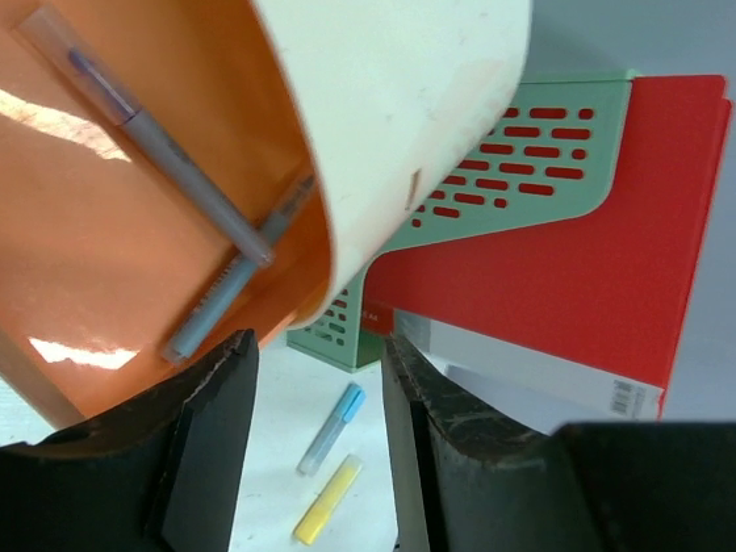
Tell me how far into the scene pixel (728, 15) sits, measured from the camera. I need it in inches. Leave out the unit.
18.9
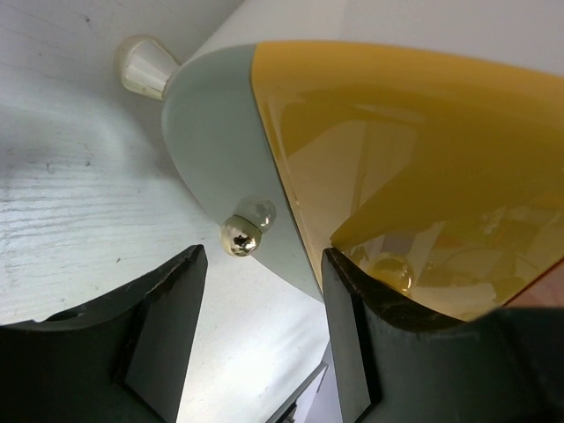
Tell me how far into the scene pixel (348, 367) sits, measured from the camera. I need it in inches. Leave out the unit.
3.8
